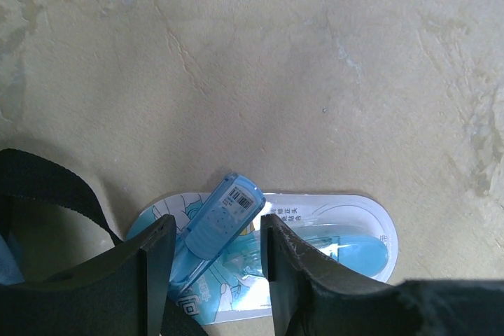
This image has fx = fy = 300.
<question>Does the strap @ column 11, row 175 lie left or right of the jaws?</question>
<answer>left</answer>
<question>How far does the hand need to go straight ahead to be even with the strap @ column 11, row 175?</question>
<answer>about 1.1 cm</answer>
